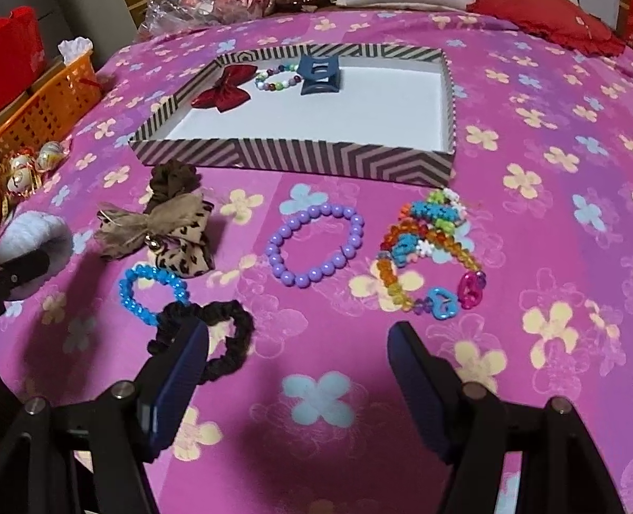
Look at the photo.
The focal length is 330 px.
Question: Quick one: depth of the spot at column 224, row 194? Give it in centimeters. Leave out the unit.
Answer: 27.2

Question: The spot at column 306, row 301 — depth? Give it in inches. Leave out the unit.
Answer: 8.0

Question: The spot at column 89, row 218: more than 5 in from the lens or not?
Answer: yep

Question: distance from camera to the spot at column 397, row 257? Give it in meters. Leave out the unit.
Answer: 0.203

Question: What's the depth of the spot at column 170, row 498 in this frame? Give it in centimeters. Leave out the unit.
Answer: 13.8

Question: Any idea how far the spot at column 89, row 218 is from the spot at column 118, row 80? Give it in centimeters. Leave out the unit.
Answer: 49.2

